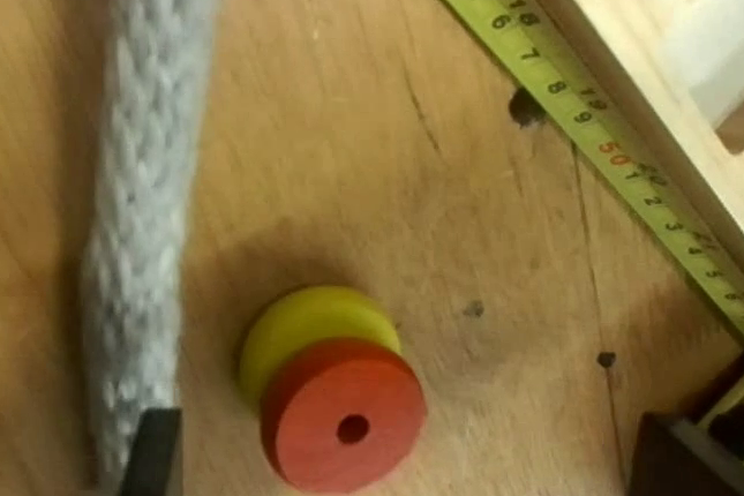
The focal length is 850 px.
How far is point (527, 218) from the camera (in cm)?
19.3
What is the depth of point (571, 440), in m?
0.227
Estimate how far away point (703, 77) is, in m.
0.190
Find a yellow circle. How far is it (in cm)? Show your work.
Location: (318, 314)
Edge pixels: (239, 364), (381, 310)
Apparent size = sqrt((381 - 239)^2 + (364 - 310)^2) = 152 px
True size ≈ 3.1 cm
Depth = focal length * true size / apparent size = 850 * 3.1 / 152 = 17.3 cm
